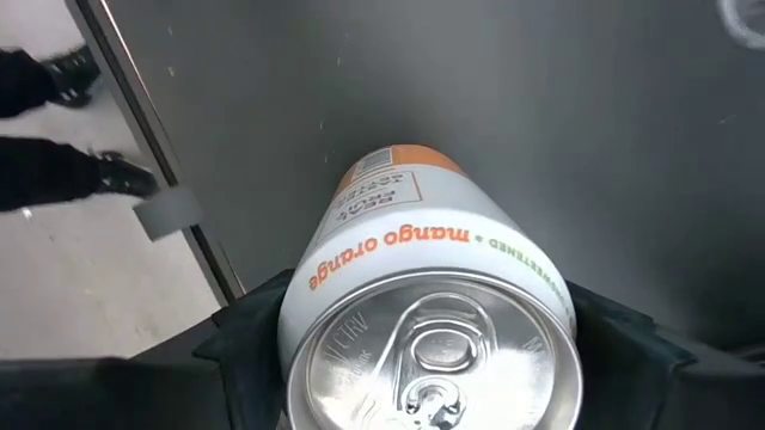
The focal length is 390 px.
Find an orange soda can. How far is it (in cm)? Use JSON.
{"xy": [411, 258], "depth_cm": 8.0}
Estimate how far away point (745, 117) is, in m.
0.21
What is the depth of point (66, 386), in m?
0.03
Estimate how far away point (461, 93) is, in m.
0.22
